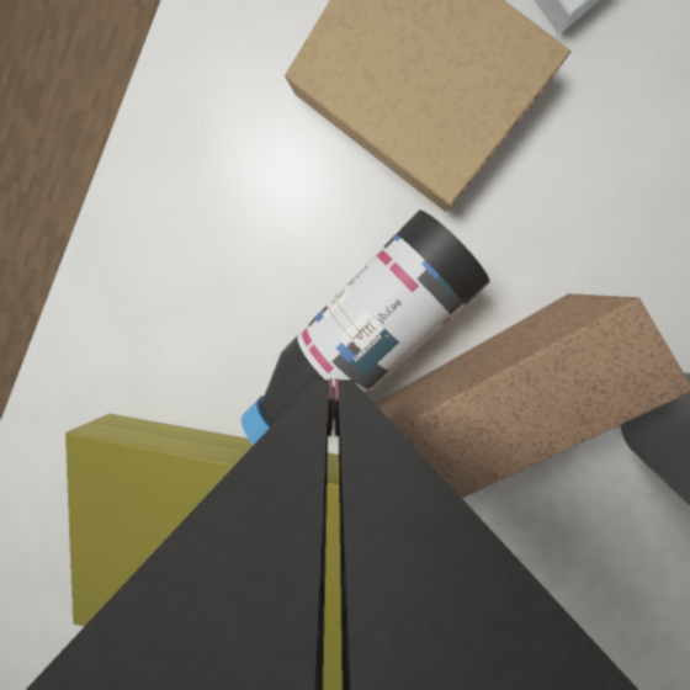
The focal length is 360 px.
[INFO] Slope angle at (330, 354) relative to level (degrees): 10 deg
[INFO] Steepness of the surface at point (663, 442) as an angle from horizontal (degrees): 84 deg
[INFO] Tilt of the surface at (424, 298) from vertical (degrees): 73 deg
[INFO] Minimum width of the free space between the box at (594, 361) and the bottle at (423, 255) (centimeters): 1cm
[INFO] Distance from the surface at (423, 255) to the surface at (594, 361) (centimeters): 8cm
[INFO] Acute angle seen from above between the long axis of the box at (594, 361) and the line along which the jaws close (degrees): 34 deg
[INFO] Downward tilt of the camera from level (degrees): 77 deg
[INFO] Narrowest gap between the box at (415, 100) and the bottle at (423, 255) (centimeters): 1cm
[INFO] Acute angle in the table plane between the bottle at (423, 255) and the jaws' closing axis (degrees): 46 deg
